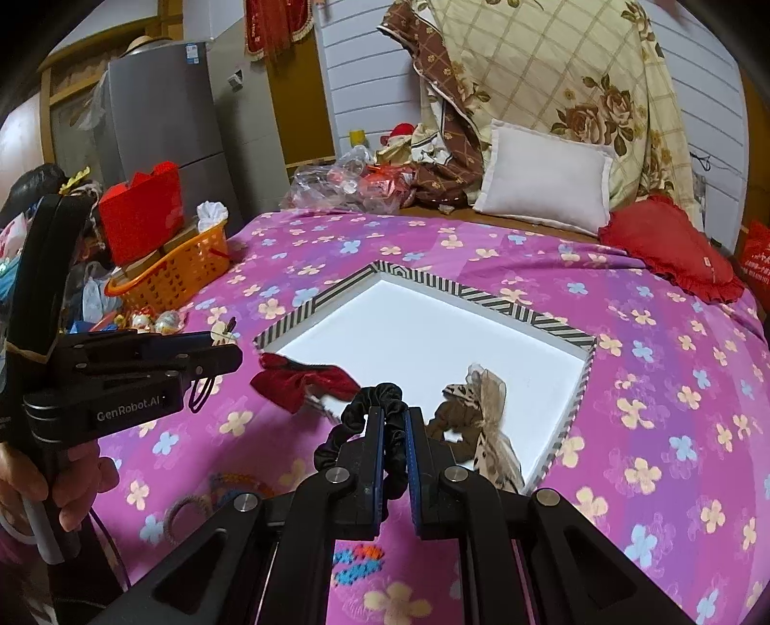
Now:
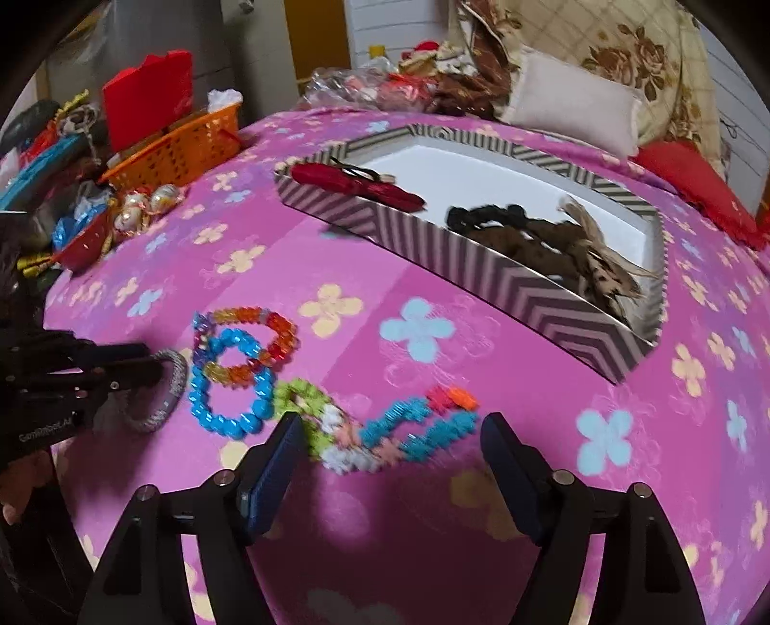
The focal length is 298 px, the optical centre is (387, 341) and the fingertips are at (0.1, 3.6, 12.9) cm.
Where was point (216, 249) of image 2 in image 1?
[217, 405]
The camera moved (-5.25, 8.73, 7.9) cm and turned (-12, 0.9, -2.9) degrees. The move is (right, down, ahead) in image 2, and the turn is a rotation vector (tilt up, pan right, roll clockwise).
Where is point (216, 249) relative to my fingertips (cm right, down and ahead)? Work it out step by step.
In image 1: (217, 405)
Lens distortion: too large to triangulate
Estimated depth ≈ 23.5 cm
Right of the camera ≈ -16.0 cm
Down from the camera ≈ -8.7 cm
Offset = (right, down, depth) - fingertips = (-16.0, -8.7, 23.5) - (0.1, 3.6, 12.9) = (-16.1, -12.3, 10.6) cm
Would the fingertips close on that exact spot? no
